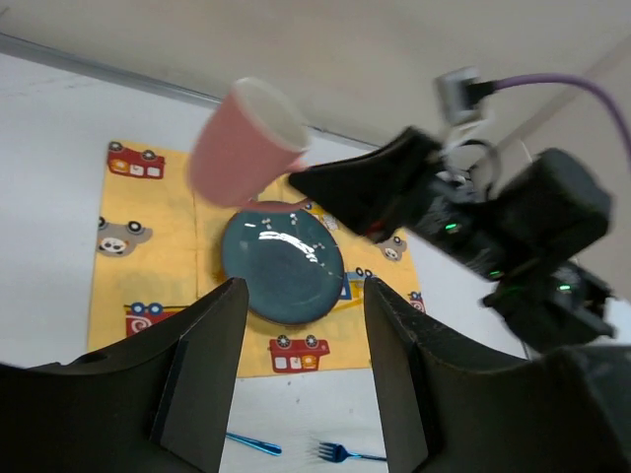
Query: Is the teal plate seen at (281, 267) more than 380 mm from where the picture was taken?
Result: yes
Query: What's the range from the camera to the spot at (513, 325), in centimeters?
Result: 31.4 cm
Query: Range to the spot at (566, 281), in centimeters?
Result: 31.3 cm
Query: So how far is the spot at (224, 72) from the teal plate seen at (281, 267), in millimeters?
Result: 369 mm
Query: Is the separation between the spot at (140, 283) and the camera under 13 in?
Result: no
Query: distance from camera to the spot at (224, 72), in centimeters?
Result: 68.8 cm
